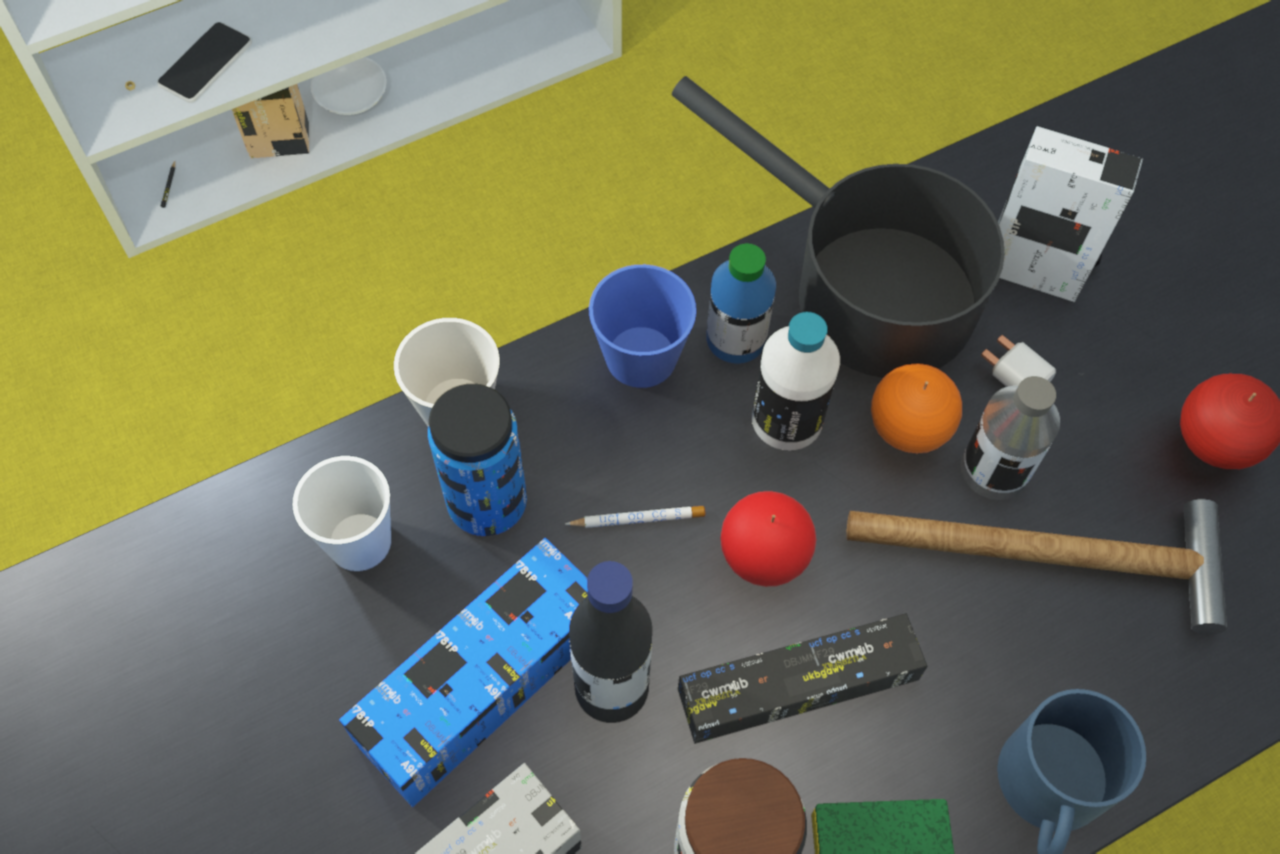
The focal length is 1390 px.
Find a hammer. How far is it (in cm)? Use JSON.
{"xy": [1075, 551], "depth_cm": 114.8}
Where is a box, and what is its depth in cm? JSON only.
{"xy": [470, 674], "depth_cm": 104.8}
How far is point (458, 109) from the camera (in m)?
2.369
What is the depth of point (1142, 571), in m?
1.151
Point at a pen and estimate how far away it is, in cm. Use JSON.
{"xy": [639, 517], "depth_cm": 117.4}
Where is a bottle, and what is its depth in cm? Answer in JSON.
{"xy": [1011, 439], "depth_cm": 110.9}
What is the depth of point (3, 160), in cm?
232.8
